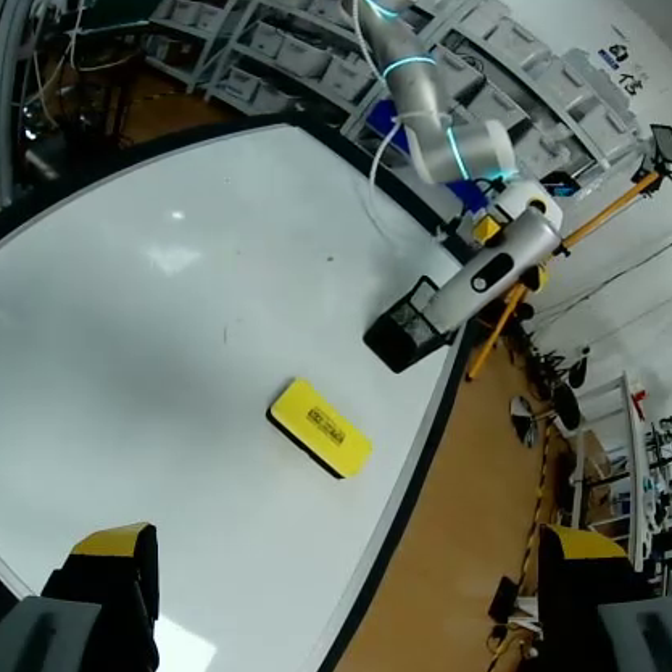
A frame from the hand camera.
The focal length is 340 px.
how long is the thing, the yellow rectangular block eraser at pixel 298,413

A ruler laid along the yellow rectangular block eraser at pixel 298,413 would read about 11.0cm.

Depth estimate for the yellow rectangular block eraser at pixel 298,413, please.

Measured from the camera, the yellow rectangular block eraser at pixel 298,413 is 33.0cm away.

